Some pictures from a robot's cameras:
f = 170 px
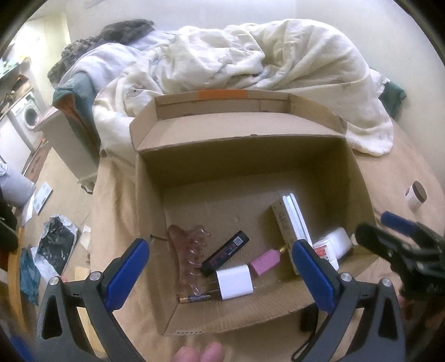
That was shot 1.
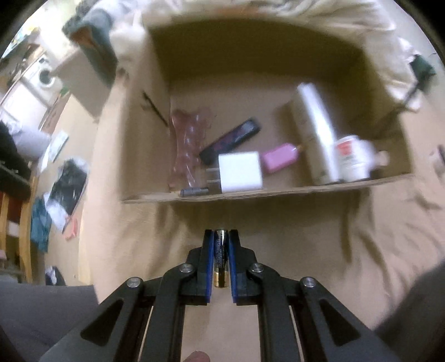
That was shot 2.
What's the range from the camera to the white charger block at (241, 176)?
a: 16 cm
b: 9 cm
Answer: a
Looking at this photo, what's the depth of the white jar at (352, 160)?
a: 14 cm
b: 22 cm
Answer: a
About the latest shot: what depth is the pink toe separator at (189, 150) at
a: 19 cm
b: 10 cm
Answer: a
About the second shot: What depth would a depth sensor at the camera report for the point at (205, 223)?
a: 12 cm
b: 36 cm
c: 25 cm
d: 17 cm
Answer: d
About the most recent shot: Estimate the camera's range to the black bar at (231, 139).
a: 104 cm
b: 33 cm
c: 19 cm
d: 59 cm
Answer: c
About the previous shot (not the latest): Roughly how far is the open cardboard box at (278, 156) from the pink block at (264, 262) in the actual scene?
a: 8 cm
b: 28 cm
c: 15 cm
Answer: c
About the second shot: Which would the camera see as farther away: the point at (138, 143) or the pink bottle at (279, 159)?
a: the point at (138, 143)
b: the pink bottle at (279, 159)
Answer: b
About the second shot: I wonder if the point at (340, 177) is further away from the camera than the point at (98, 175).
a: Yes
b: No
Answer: b
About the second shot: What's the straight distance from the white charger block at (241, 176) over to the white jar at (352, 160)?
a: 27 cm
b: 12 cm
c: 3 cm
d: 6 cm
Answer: b
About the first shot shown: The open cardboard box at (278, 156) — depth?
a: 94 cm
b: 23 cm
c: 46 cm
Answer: b
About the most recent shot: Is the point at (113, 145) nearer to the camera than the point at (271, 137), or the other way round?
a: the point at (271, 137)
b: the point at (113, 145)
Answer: a
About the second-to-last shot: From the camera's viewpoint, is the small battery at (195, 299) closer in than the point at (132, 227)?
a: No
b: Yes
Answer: b
